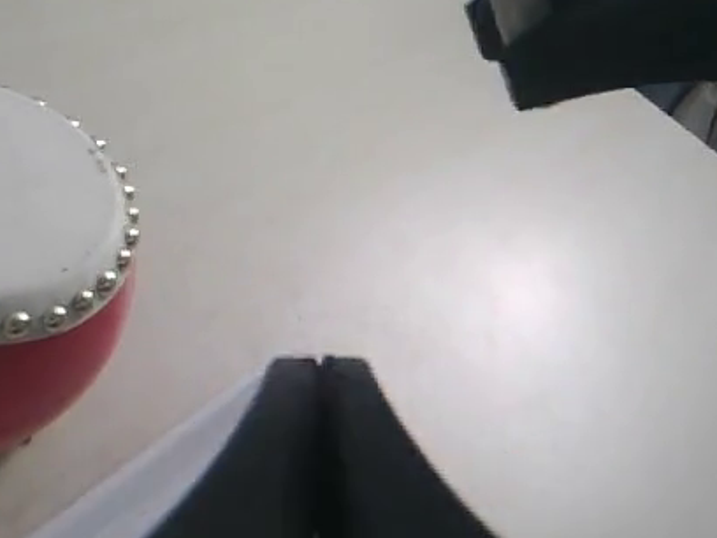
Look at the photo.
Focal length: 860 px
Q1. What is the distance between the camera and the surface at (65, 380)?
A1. 0.323 m

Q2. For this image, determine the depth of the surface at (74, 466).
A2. 0.377 m

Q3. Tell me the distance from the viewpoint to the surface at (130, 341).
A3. 0.431 m

